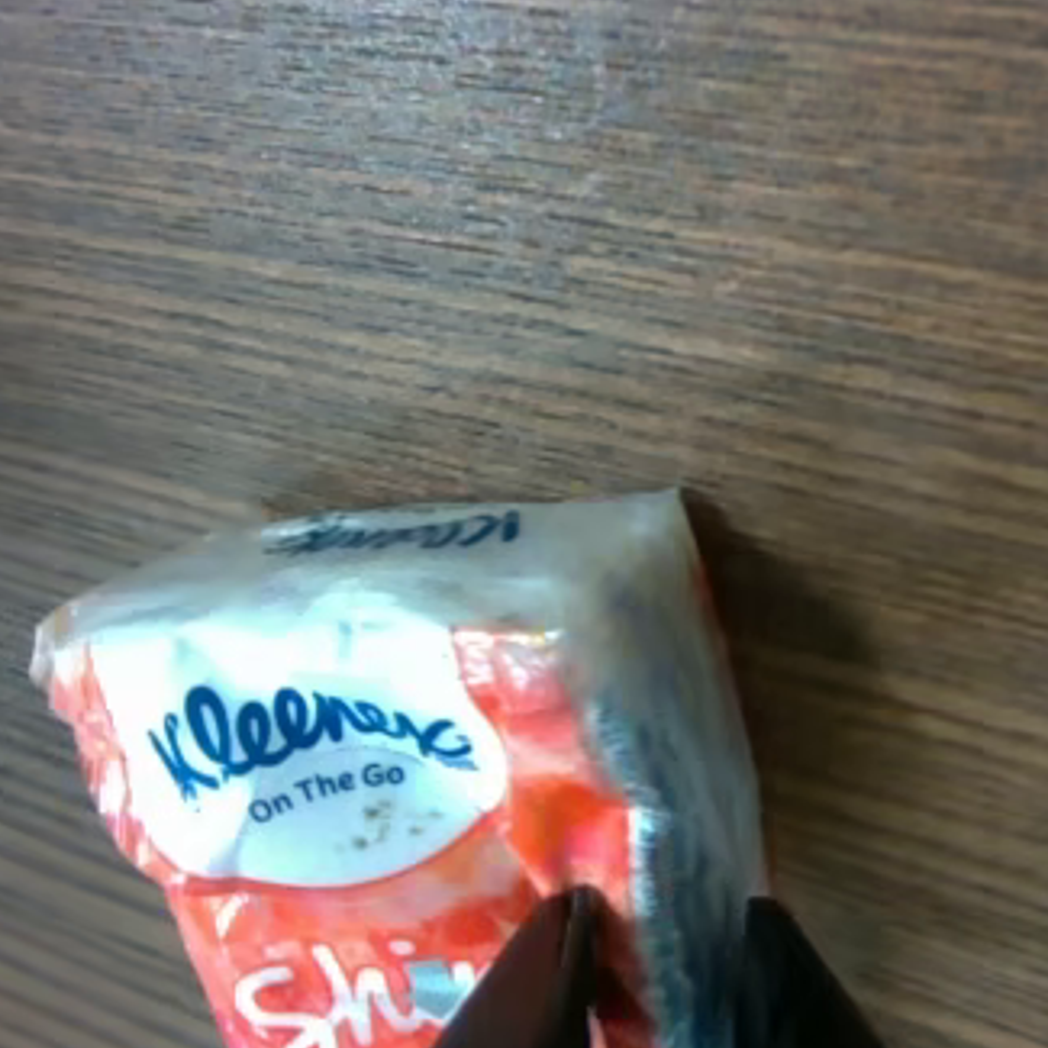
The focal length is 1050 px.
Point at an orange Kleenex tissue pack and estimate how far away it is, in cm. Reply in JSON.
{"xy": [398, 707], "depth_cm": 8.0}
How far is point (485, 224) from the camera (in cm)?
8.6
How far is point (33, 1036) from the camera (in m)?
0.176
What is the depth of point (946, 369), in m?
0.077
